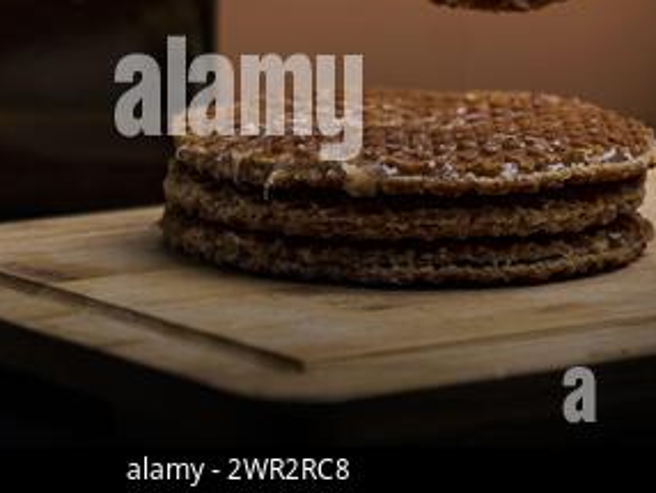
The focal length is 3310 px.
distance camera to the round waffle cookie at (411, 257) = 65 centimetres
